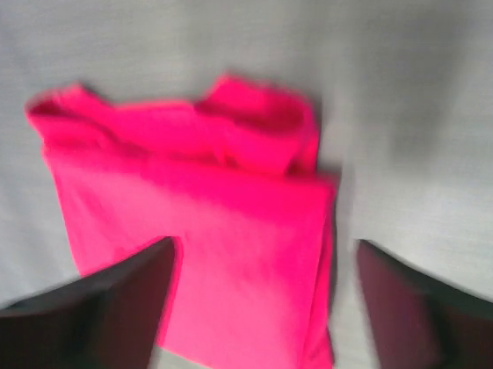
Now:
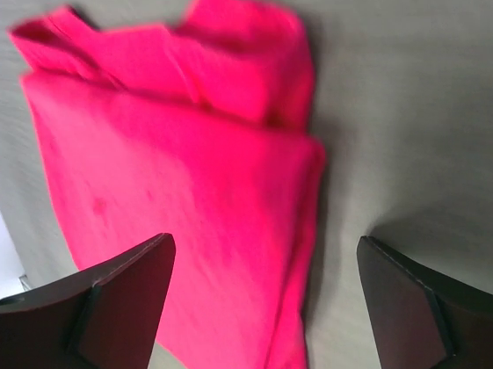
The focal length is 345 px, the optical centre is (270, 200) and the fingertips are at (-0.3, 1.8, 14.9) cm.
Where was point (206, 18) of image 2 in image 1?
[227, 99]
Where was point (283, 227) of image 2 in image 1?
[309, 246]
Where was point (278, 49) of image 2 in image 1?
[298, 127]
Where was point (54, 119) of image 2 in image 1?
[78, 183]
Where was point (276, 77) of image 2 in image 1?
[296, 144]
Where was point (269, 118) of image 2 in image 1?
[289, 169]
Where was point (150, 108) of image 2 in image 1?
[176, 168]
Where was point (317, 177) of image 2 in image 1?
[330, 207]
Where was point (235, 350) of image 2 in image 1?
[275, 347]
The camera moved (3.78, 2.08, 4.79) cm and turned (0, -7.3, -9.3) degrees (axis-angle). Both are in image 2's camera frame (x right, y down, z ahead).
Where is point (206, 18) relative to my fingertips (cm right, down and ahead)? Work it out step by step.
Same point in image 1: (227, 99)
Lens distortion: small
Corrected for the turn = (227, 99) rotated by (0, 7.3, 9.3) degrees = (288, 97)
Parallax in x = 288 - 206 = 82 px
Pixels from centre = 288 - 270 = 18 px
Depth = (focal length * move right - pixels from centre * move ahead) / parallax = (345 * 3.78 - 18 * 4.79) / 82 = (1304.1 - 86.22) / 82 = 1217.88 / 82 = 14.9 cm
Right of the camera = (x - centre x) * depth / focal length = (206 - 270) * 14.9 / 345 = -2.8 cm
Down from the camera = (y - centre y) * depth / focal length = (18 - 200) * 14.9 / 345 = -7.9 cm
From the fingertips = (right, down, depth) - fingertips = (-2.8, -7.9, 14.9) - (-0.3, 1.8, 14.9) = (-2.5, -9.7, 0.0) cm
Would the fingertips close on that exact spot? no
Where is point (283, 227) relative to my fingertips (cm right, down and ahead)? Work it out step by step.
Same point in image 1: (309, 246)
Lens distortion: small
Corrected for the turn = (309, 246) rotated by (0, 7.3, 9.3) degrees = (346, 256)
Parallax in x = 346 - 283 = 63 px
Pixels from centre = 346 - 270 = 76 px
Depth = (focal length * move right - pixels from centre * move ahead) / parallax = (345 * 3.78 - 76 * 4.79) / 63 = (1304.1 - 364.04) / 63 = 940.06 / 63 = 14.9 cm
Right of the camera = (x - centre x) * depth / focal length = (283 - 270) * 14.9 / 345 = 0.6 cm
Down from the camera = (y - centre y) * depth / focal length = (227 - 200) * 14.9 / 345 = 1.2 cm
From the fingertips = (right, down, depth) - fingertips = (0.6, 1.2, 14.9) - (-0.3, 1.8, 14.9) = (0.9, -0.6, 0.0) cm
Would the fingertips close on that exact spot? yes
